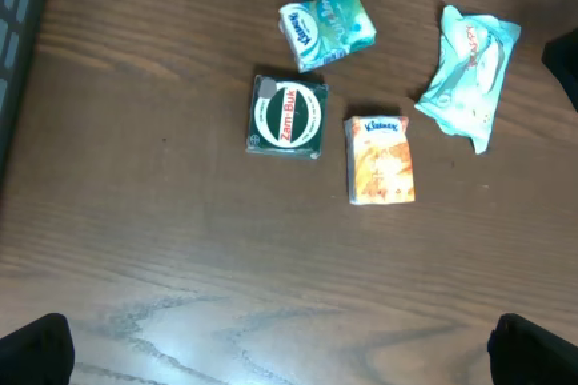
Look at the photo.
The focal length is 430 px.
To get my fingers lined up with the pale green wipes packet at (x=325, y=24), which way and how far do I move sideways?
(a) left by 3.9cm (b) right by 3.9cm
b
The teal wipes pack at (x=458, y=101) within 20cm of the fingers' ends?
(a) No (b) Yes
a
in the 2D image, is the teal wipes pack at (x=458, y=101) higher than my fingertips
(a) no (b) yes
b
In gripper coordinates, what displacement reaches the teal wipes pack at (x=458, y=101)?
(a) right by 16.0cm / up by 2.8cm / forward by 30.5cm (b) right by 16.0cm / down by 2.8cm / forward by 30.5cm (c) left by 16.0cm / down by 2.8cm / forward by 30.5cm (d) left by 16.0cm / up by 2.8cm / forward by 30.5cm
b
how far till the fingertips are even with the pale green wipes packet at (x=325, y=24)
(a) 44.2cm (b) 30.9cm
b
